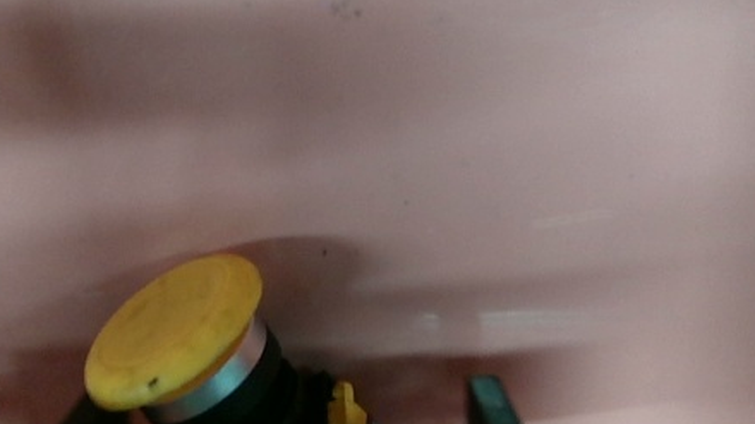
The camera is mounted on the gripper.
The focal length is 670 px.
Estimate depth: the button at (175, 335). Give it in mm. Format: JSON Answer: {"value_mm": 126}
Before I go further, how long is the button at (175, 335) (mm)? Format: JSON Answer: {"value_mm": 39}
